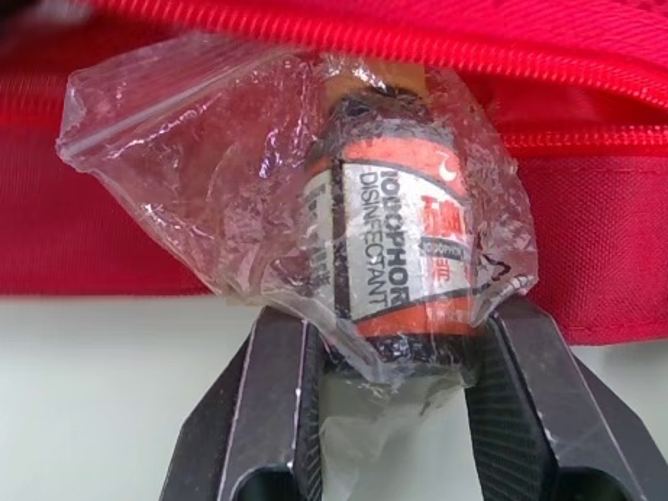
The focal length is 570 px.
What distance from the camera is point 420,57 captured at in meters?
0.088

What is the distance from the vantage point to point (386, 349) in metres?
0.072

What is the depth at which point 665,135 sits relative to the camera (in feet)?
0.341

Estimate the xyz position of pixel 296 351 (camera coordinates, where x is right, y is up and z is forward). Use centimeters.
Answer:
(-0.5, -1.2, 6.9)

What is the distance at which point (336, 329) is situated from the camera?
7.3 cm

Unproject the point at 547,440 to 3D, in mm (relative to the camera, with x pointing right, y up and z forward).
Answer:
(23, -20, 60)

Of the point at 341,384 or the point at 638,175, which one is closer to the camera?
the point at 341,384

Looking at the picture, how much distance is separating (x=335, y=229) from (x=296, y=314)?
1.3cm

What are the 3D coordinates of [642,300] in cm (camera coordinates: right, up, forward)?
(6.0, -1.0, 11.0)

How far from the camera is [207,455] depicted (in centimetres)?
6.0

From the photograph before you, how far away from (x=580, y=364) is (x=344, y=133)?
43 mm

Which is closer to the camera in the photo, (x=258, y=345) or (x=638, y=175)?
(x=258, y=345)

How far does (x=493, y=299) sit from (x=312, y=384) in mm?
29

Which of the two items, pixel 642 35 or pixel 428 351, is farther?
pixel 642 35

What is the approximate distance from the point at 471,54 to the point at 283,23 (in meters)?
0.029

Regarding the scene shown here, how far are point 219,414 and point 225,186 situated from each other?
0.037 metres

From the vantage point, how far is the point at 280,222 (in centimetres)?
8.1

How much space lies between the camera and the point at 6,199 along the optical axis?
0.104m

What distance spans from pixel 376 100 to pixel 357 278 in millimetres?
27

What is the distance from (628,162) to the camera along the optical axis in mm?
103

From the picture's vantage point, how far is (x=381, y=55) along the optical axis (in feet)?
0.282
